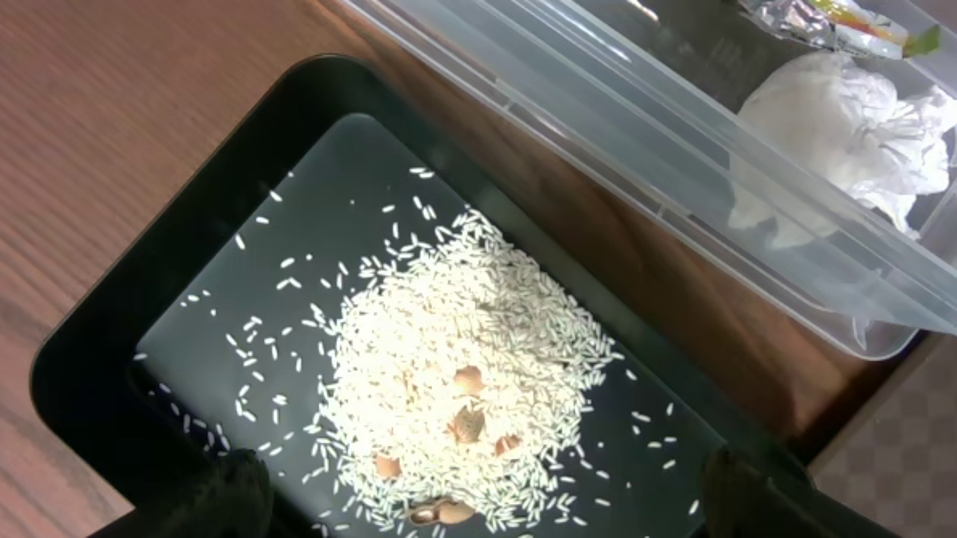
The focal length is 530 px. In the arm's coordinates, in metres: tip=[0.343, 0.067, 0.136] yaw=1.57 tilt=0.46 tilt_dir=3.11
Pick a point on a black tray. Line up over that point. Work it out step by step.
Black tray: at (108, 355)
Going straight down, the gripper lands at: (472, 368)
Gap right in the image ≈ -0.164 m
Gap up in the image ≈ 0.004 m
Image right, in the arm's axes = (cos(yaw), sin(yaw)) = (cos(1.57), sin(1.57)) = (0.001, 1.000)
Image up, in the arm's axes = (-sin(yaw), cos(yaw)) = (-1.000, 0.001)
Move = gap right * image right + gap up * image up = -0.164 * (0.001, 1.000) + 0.004 * (-1.000, 0.001) = (-0.004, -0.164) m
New position = tip + move = (0.343, 0.067) + (-0.004, -0.164) = (0.339, -0.097) m
Length of the move = sqrt((-0.004)^2 + (-0.164)^2) = 0.164 m
Lined up already (within 0.02 m)? 0.164 >= 0.02, so no
